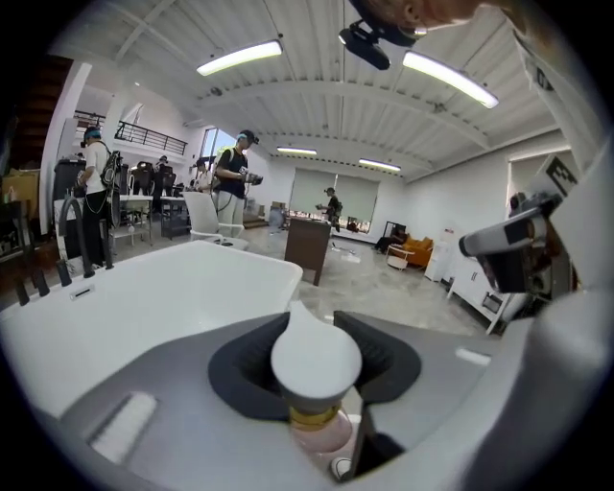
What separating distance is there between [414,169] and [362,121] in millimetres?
2614

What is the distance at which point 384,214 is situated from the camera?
481.3 centimetres

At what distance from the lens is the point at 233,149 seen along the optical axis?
143.5 cm

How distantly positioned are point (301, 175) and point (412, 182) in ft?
13.170

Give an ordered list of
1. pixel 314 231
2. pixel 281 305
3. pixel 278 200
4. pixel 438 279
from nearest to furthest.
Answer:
pixel 281 305 < pixel 314 231 < pixel 438 279 < pixel 278 200

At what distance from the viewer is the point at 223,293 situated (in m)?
0.744

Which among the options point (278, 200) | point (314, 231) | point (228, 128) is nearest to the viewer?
point (314, 231)

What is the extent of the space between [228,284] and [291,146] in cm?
434.8

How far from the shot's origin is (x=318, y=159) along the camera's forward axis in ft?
15.242

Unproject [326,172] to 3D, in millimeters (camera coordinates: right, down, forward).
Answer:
(606, -2479, 4706)

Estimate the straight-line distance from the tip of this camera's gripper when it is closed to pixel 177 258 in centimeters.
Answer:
83.7

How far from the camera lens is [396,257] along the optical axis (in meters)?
3.160

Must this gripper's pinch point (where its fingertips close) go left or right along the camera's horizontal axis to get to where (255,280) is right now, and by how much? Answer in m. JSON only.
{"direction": "left", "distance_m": 0.295}

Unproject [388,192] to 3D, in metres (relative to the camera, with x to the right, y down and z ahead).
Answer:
(2.803, -1.825, 4.631)

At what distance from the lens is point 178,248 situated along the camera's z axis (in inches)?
25.07

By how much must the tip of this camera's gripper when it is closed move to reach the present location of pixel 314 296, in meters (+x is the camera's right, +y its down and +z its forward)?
(0.044, 0.503, 1.345)

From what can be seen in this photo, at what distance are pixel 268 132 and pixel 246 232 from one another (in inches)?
113.37

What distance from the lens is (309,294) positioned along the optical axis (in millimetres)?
1470

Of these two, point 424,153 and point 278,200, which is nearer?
point 424,153

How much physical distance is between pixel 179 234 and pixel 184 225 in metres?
0.207

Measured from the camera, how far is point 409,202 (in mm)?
4499

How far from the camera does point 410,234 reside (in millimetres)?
4241

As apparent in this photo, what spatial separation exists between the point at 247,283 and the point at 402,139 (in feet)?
12.741

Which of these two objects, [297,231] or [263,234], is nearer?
[297,231]

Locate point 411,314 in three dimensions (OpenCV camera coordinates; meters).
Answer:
(1.133, 0.788, 1.324)

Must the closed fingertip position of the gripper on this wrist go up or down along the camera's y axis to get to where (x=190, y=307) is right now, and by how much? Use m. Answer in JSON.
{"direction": "down", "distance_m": 0.316}

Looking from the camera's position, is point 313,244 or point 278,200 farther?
point 278,200
